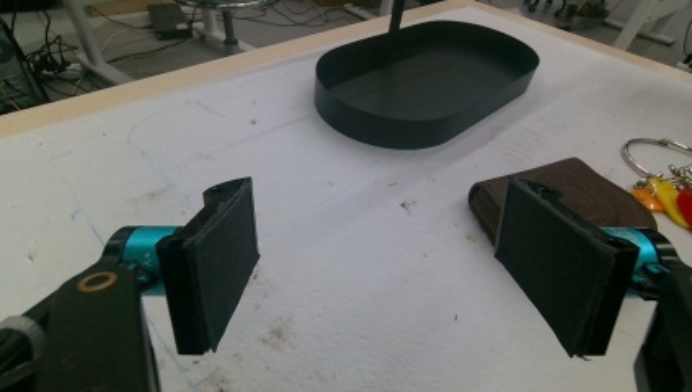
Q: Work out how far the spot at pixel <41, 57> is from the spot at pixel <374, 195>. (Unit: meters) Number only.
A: 1.940
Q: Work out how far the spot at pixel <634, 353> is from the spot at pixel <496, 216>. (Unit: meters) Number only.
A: 0.103
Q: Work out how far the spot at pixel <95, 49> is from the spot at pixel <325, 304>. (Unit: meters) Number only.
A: 1.755
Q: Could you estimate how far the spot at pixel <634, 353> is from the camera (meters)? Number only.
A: 0.195
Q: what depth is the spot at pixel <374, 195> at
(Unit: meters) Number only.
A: 0.265
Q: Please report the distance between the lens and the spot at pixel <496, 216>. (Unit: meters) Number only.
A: 0.233
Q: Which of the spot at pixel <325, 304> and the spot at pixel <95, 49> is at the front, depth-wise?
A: spot at pixel <325, 304>
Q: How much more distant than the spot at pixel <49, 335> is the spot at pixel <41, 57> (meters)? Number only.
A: 1.476
